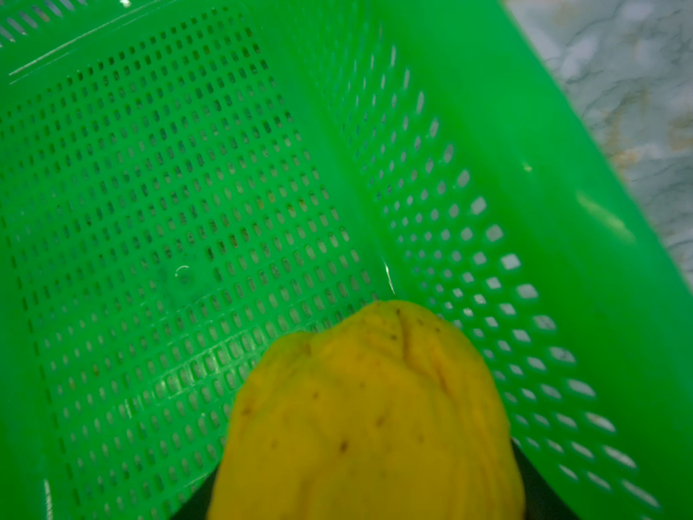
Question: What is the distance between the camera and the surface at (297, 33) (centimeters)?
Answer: 15.0

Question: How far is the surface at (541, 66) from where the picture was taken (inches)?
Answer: 2.2

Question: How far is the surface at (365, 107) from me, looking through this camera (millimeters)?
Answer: 112

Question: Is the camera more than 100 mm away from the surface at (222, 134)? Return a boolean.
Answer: True

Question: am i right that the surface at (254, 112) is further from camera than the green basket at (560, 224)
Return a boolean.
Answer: True

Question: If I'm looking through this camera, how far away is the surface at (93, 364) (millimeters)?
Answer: 156

